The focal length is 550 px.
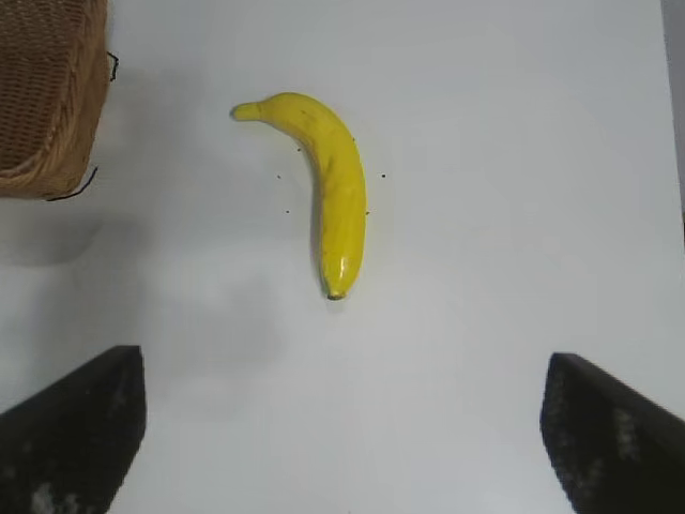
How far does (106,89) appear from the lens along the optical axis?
0.474 metres

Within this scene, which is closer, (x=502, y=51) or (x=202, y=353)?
(x=202, y=353)

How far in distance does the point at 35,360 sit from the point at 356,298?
23.8 cm

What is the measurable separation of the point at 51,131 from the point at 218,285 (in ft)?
0.507

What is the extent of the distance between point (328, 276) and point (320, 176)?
0.081 meters

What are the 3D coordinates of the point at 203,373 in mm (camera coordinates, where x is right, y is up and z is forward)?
(-102, -92, 396)

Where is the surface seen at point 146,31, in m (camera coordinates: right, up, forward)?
(-0.180, 0.193, 0.499)

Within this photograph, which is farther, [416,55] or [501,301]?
[416,55]

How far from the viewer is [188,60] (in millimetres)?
488

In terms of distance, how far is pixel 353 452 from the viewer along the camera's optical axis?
0.377 metres

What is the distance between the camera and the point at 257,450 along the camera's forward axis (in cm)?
37.8

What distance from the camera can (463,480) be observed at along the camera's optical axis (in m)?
0.370

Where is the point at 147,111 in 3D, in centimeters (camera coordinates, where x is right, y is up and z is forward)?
(-16.9, 11.4, 47.0)

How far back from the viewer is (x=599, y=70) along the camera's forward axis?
1.569 feet

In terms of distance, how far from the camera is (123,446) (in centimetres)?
11.0

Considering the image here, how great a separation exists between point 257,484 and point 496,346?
0.192 metres

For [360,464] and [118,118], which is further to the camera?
[118,118]

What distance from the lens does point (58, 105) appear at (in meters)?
0.379

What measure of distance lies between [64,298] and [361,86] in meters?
0.292

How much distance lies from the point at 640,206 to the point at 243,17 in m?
0.375

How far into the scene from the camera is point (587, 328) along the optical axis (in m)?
0.403
